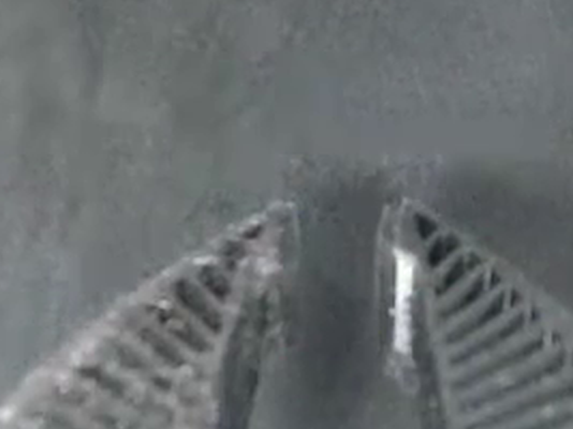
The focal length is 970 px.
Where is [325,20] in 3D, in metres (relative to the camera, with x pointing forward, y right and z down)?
(0.141, 0.006, -0.028)

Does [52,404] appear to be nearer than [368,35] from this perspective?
Yes

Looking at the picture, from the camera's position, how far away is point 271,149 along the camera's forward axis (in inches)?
5.55

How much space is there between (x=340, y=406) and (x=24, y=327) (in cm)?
4.5

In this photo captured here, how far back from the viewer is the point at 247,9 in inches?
5.49

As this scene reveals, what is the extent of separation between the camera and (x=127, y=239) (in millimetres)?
139

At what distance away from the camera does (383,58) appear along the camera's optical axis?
14.2 centimetres

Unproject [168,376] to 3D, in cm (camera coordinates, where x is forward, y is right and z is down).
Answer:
(10.1, -1.2, 1.6)

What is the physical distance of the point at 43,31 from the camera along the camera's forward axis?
0.136 m

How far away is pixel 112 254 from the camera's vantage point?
0.456 ft

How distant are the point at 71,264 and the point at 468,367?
0.201 ft

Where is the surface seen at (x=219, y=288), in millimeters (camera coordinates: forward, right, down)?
(115, -8, 8)

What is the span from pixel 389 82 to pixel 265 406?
50 mm

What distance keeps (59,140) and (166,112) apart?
0.015 m

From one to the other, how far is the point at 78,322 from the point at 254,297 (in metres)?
0.035

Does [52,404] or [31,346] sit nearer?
[52,404]

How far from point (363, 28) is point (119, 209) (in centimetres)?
4.4

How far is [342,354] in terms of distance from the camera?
0.143 meters

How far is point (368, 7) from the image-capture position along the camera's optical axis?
14.2 cm

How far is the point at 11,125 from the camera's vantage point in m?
0.136
